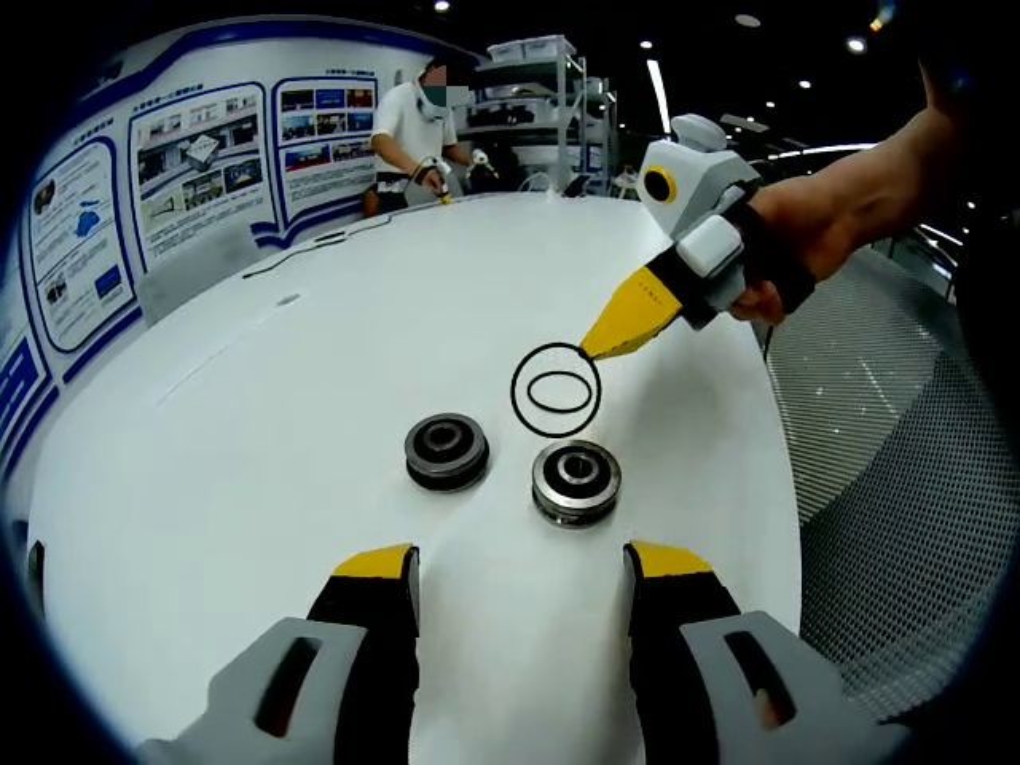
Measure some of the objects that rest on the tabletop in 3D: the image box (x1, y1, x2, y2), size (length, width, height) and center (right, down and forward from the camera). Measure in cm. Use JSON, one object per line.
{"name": "metal pulley wheel", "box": [532, 440, 622, 528], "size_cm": [3.8, 3.7, 2.1], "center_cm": [3.1, 4.9, 14.9]}
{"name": "metal pulley wheel", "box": [405, 413, 489, 492], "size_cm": [4.0, 3.6, 2.1], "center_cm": [-3.1, 3.8, 16.7]}

